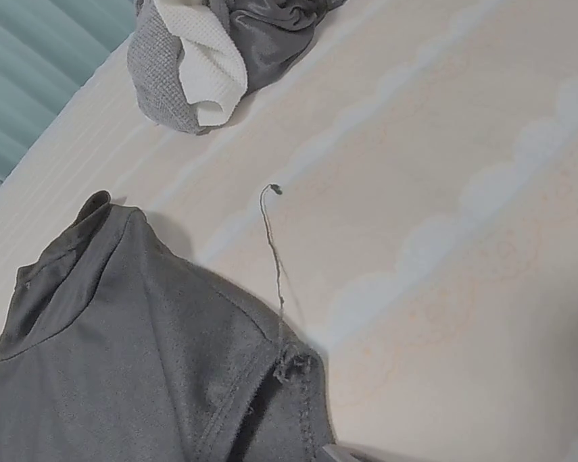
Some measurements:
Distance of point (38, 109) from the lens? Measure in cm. around 117.1 cm
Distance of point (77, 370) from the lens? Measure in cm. around 16.0 cm
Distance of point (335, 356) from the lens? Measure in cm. around 11.2 cm
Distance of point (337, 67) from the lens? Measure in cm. around 21.2 cm
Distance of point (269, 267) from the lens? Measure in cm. around 14.8 cm
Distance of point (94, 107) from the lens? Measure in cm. around 60.9 cm
